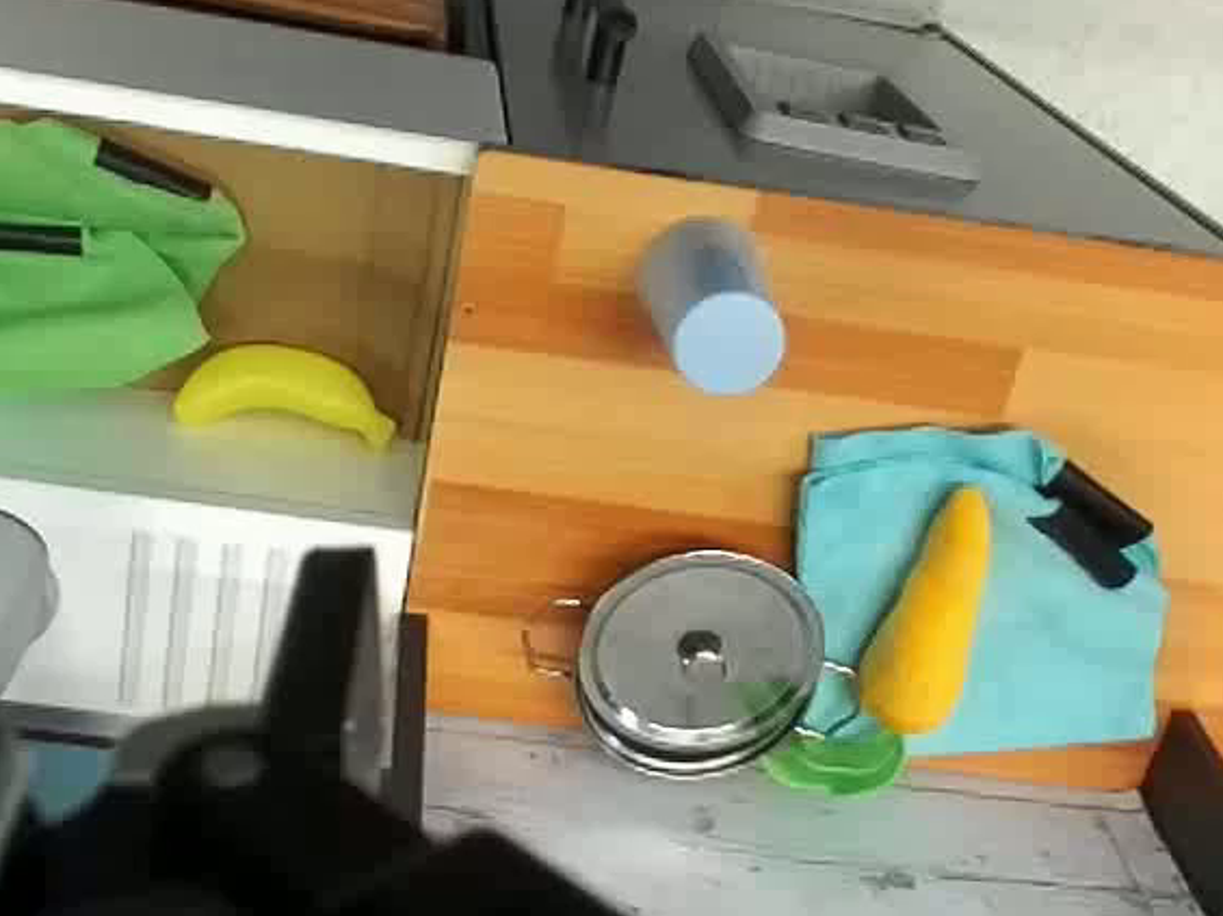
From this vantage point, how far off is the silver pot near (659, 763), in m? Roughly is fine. Estimated at 0.66 metres.
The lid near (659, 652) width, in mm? About 101 millimetres.
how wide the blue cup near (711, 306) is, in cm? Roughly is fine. Just about 4 centimetres.
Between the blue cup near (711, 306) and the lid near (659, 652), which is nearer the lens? It looks like the blue cup is nearer.
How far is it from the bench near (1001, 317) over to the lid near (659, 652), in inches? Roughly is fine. Around 8 inches.
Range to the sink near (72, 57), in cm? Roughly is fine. It's roughly 62 centimetres from the lens.
